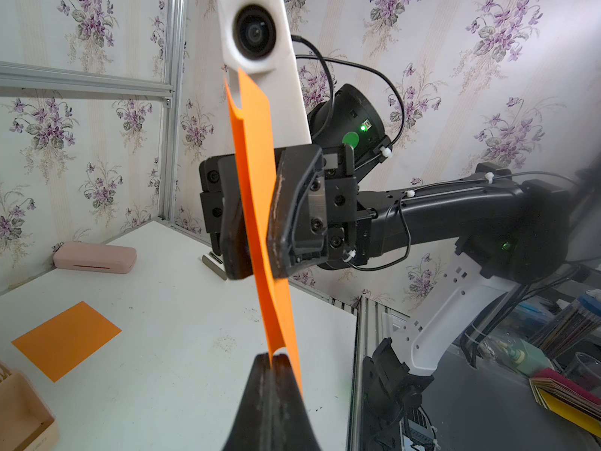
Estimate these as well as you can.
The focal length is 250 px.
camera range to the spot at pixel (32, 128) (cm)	44.4
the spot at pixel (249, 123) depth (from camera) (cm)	7.7
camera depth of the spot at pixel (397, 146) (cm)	67.1
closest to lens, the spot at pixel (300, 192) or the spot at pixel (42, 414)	spot at pixel (300, 192)
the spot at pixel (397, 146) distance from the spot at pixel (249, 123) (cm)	66.6
